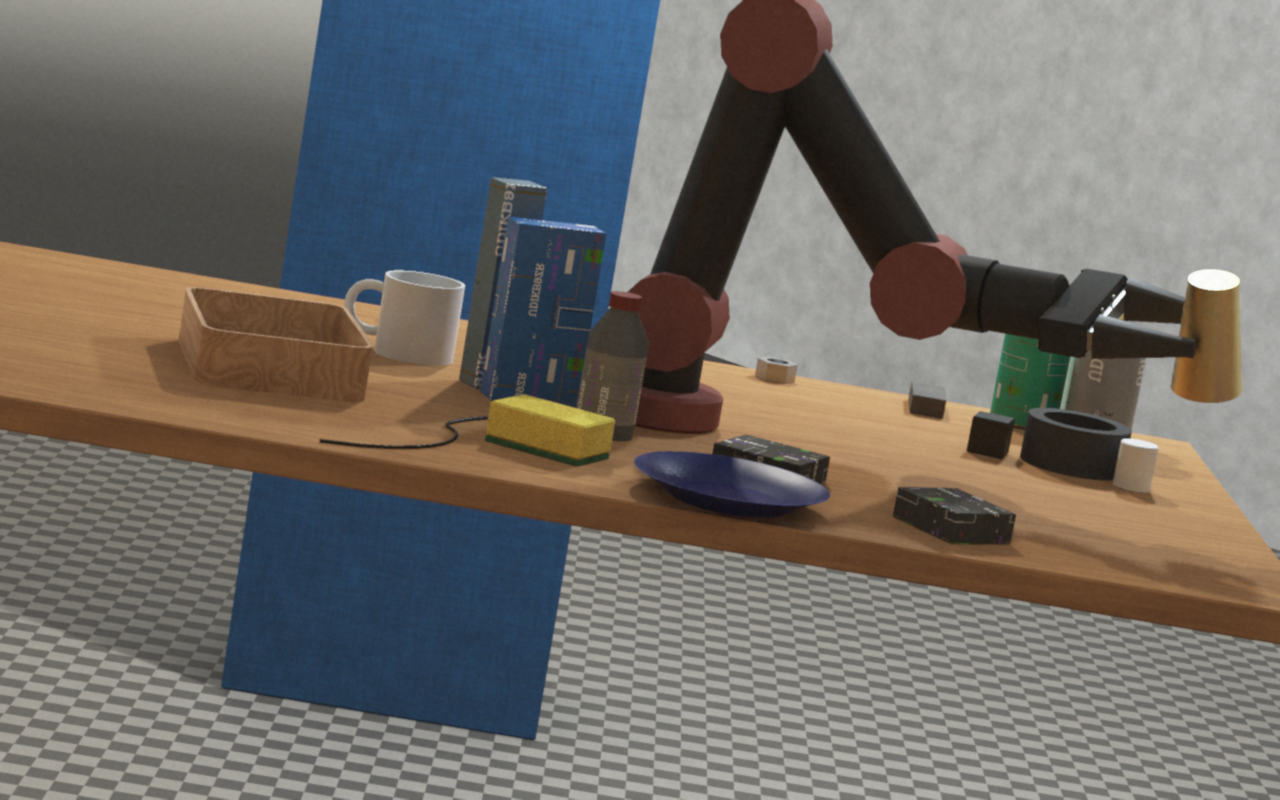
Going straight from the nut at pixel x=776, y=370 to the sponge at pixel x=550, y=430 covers 0.61 m.
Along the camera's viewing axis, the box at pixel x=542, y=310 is 3.01 m out.
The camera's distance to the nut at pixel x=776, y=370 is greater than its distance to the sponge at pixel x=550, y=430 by 0.57 m.
